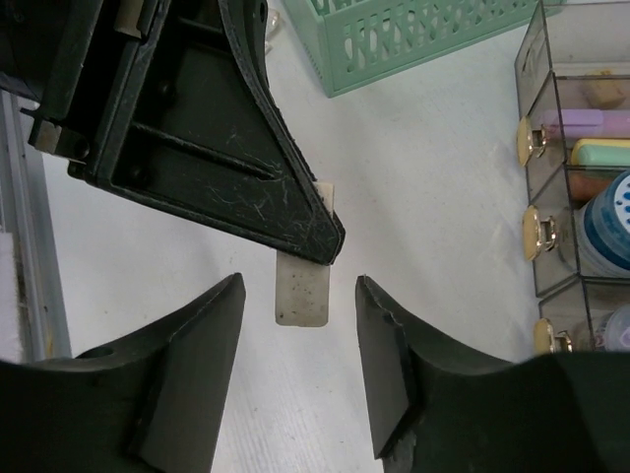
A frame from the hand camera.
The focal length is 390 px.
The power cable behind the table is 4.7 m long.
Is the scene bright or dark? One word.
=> Bright
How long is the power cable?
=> The power cable is 4.7 m long.
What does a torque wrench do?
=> It tightens a bolt or nut to a set torque.
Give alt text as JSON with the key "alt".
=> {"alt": "Black robot grippers around a small pale block above a white table, near a green basket and clear drawers"}
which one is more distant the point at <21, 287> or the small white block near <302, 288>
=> The point at <21, 287> is further away.
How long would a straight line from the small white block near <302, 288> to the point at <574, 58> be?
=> Looks like 39.1 centimetres.
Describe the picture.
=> A black gripper reaches in from the top holding a small pale block over a white surface, with another pair of black fingers below, a green basket behind and clear drawers on the right.
